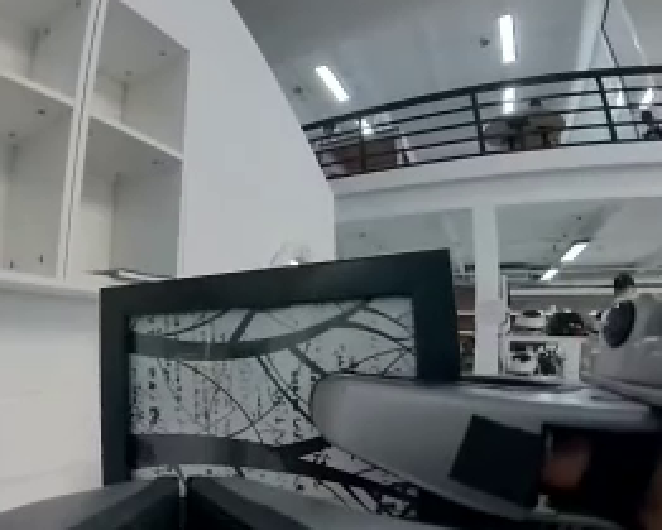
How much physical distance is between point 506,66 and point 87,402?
6527 mm

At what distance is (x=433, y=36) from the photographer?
5.16 meters

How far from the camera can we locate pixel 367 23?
4943mm

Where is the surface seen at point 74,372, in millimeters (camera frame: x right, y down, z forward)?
(-573, 252, 713)

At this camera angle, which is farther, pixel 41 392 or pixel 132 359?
pixel 41 392

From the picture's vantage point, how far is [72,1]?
23.49 inches

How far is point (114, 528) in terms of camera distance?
0.202 feet

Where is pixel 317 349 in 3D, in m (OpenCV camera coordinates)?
(-0.005, 0.032, 0.148)

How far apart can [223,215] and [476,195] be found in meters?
3.50

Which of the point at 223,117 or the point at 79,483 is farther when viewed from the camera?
the point at 223,117

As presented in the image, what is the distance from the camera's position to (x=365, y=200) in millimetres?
4729

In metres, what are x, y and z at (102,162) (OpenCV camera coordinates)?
(-0.504, -0.249, 0.749)

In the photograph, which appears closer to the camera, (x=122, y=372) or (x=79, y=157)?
(x=122, y=372)

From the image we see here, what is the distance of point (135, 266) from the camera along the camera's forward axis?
2.639 ft

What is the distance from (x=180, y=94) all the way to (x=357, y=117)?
15.624 feet

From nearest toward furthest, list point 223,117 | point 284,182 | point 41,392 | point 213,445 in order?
point 213,445, point 41,392, point 223,117, point 284,182

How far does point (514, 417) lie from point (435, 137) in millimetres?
5267

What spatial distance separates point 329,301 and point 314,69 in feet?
19.73

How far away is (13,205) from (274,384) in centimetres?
74.3

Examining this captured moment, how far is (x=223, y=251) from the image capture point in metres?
1.41

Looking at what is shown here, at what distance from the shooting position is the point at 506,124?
4.85 metres

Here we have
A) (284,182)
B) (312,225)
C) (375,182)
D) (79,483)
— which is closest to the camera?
(79,483)

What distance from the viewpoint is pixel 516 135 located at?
4800 mm
